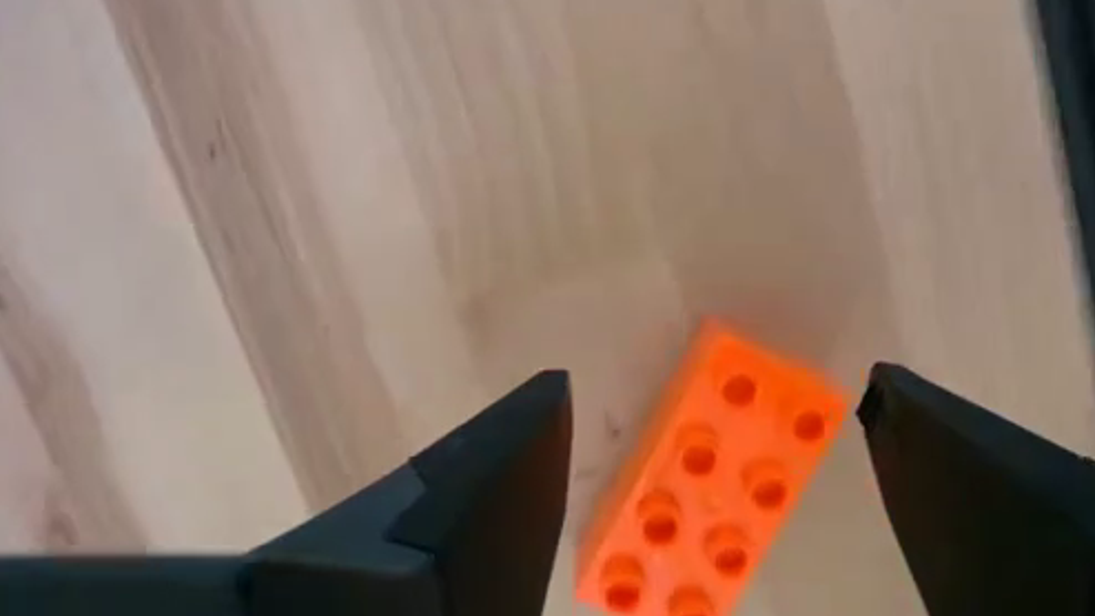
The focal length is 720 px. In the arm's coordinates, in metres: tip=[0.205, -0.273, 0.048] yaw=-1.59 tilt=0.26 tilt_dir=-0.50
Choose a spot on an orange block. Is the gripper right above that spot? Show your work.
Orange block: pixel (703, 493)
Going straight down, the gripper lands at: (670, 334)
Gap right in the image: about 0.004 m
Gap up in the image: about -0.028 m
Image right, in the arm's axes = (cos(yaw), sin(yaw)) = (cos(-1.59), sin(-1.59)) = (-0.019, -1.000)
Image up, in the arm's axes = (-sin(yaw), cos(yaw)) = (1.000, -0.019)
Move = gap right * image right + gap up * image up = 0.004 * (-0.019, -1.000) + (-0.028) * (1.000, -0.019) = (-0.028, -0.003) m
Goal = tip + move = (0.205, -0.273) + (-0.028, -0.003) = (0.177, -0.276) m
Length of the move = sqrt((-0.028)^2 + (-0.003)^2) = 0.028 m
Lined up (within 0.02 m)? 0.028 >= 0.02, so no
